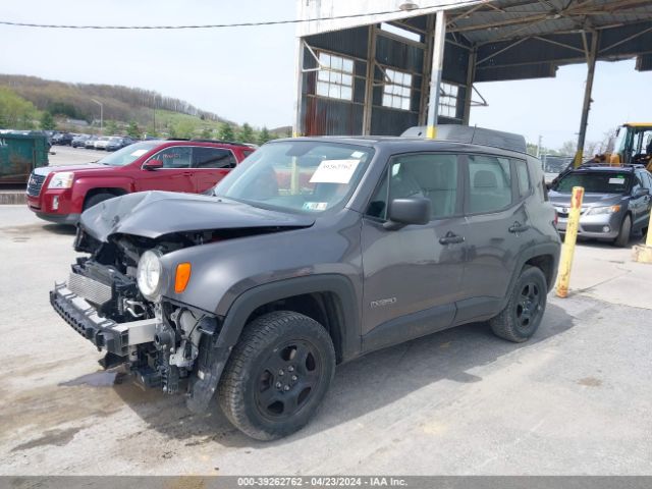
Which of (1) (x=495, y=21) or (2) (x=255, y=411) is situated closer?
(2) (x=255, y=411)

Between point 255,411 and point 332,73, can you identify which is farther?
point 332,73

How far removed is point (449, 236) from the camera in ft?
13.2

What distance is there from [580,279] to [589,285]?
0.39m

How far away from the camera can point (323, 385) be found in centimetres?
330

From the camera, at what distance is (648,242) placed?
979 centimetres

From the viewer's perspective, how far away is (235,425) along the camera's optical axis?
300cm

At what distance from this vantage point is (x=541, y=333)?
5434 millimetres

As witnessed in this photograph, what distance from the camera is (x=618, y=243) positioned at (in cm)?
1142

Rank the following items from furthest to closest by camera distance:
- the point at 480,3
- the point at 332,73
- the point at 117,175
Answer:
1. the point at 332,73
2. the point at 480,3
3. the point at 117,175

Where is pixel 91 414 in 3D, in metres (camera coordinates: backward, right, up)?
(-3.36, -1.47, -1.06)

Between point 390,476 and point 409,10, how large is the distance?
14737 millimetres

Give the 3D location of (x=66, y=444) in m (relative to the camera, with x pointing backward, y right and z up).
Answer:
(-3.02, -1.46, -1.12)

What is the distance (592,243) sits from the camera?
11930mm

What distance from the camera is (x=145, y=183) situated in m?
9.62

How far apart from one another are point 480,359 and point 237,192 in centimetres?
250

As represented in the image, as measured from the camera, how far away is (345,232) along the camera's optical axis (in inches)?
132

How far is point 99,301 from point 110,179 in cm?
685

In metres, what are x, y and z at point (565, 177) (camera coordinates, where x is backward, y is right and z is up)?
(-12.91, 5.76, 1.60)

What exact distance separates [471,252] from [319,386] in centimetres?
169

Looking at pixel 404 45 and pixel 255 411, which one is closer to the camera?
pixel 255 411

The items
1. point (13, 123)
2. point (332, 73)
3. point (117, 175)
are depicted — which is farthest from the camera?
point (13, 123)

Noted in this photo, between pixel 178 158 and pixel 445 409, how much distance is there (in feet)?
25.9
